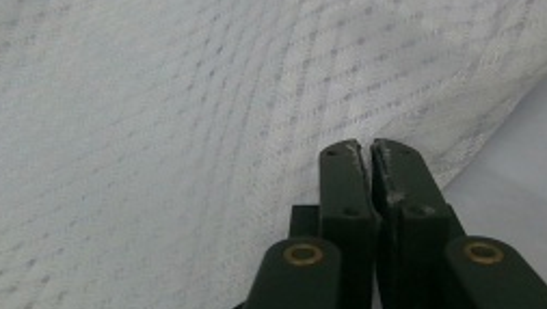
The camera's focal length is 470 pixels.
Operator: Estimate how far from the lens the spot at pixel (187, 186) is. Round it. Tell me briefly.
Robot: Maybe 13 centimetres.
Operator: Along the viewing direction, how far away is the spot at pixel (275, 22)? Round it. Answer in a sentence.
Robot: That's 14 centimetres.
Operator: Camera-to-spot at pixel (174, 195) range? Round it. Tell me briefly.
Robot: Maybe 13 centimetres.
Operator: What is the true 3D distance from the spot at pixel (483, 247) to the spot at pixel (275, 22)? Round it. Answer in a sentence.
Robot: I'd say 10 centimetres.
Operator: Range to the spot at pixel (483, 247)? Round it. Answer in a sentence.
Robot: That's 7 centimetres.
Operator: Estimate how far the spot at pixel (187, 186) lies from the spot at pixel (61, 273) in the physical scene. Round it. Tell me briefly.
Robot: ~4 centimetres
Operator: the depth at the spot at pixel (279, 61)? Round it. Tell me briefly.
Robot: About 13 centimetres from the camera.
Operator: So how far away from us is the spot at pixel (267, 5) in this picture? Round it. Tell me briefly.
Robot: Maybe 14 centimetres.
